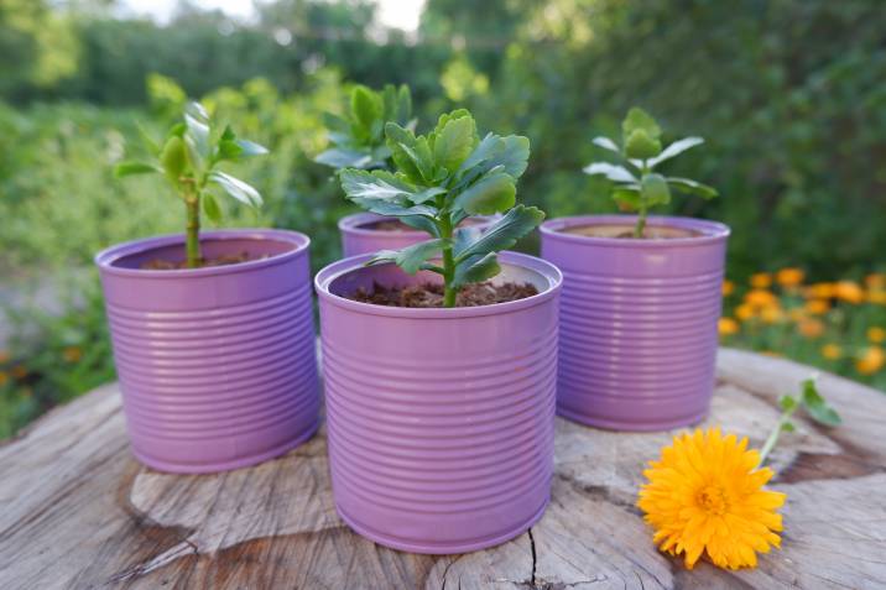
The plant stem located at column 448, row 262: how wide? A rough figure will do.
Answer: 4mm, roughly.
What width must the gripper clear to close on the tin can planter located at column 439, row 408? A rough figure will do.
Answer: The tin can planter located at column 439, row 408: about 78mm.
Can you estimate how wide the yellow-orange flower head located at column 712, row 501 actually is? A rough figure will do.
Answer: Looks like 51mm.
